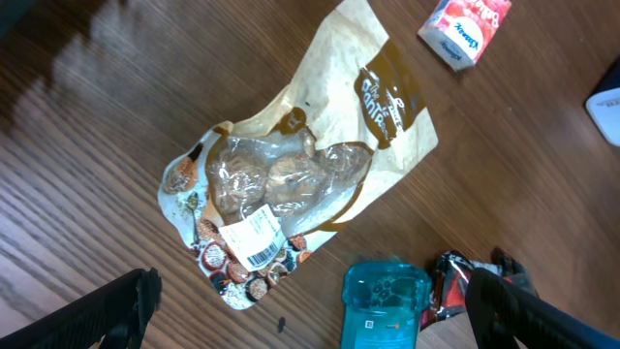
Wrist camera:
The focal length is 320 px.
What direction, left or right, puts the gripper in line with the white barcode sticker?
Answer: Left.
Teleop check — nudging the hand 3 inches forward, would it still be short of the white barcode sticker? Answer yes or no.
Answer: Yes.
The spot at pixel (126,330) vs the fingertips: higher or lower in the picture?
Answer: Lower.
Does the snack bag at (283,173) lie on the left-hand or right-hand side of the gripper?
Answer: Left.
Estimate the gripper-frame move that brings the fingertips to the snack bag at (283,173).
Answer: Left: 0.7 inches, down: 0.9 inches and forward: 4.9 inches.
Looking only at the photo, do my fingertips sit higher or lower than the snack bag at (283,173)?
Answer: Lower.
